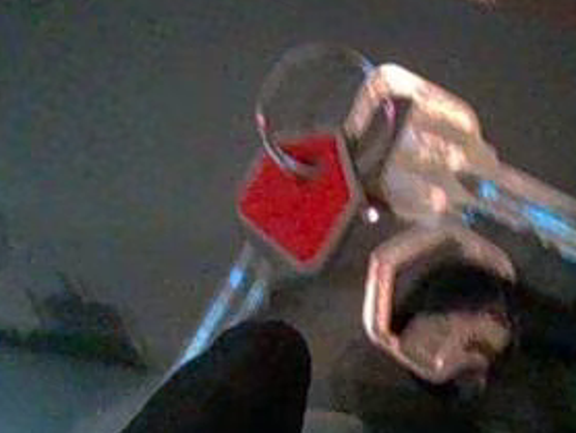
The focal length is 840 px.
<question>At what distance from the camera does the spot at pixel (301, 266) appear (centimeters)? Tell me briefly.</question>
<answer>From the viewpoint of this photo, the spot at pixel (301, 266) is 12.3 cm away.</answer>
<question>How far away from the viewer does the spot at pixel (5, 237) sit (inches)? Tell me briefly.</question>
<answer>The z-distance from the camera to the spot at pixel (5, 237) is 6.5 in.</answer>
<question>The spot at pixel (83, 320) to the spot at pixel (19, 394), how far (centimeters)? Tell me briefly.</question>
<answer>The distance from the spot at pixel (83, 320) to the spot at pixel (19, 394) is 1.6 cm.</answer>
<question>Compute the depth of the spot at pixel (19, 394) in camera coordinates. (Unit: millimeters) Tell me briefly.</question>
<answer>The spot at pixel (19, 394) appears at a camera distance of 151 mm.</answer>
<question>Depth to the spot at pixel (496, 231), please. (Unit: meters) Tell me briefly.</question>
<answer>The camera sees the spot at pixel (496, 231) at a depth of 0.120 m.</answer>
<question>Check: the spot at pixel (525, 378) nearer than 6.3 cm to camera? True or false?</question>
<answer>False.</answer>
